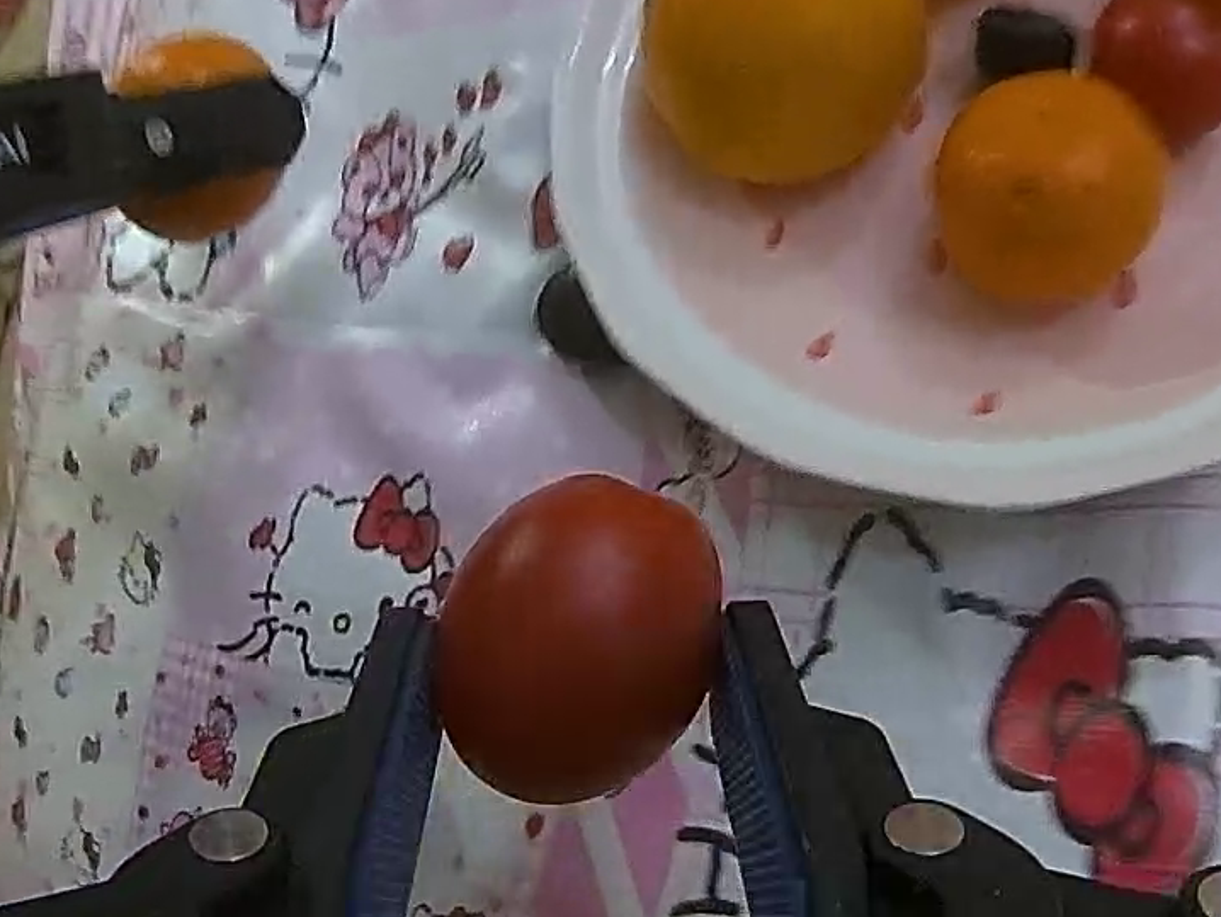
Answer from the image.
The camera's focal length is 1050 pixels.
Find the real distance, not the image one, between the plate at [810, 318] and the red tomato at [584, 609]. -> 117mm
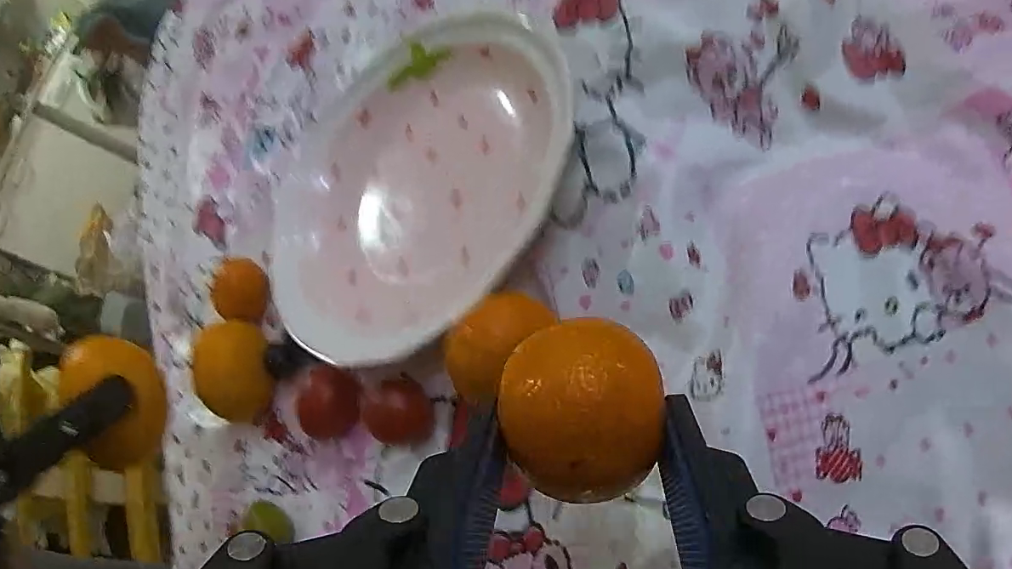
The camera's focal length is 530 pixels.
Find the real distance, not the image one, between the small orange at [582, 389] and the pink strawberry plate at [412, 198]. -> 203mm
